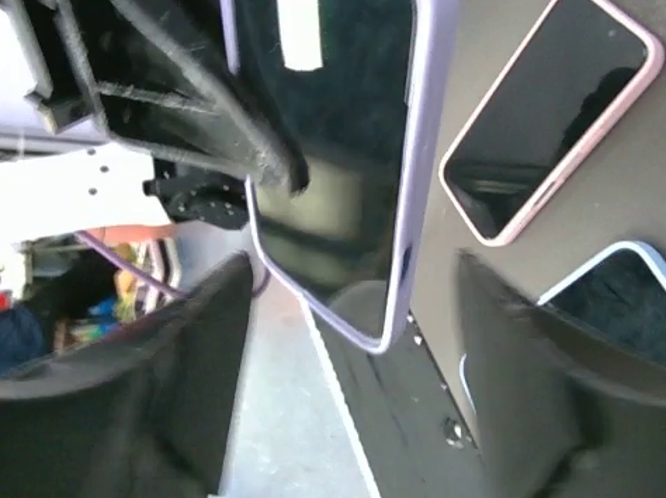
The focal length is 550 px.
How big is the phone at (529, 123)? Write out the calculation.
Real span ≈ 15.1 cm
Opposite edges: (457, 208), (623, 15)
Span in pixels = sqrt((623 - 457)^2 + (208 - 15)^2) = 255 px
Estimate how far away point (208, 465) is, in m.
0.101
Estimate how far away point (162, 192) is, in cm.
42.1
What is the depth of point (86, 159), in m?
0.428
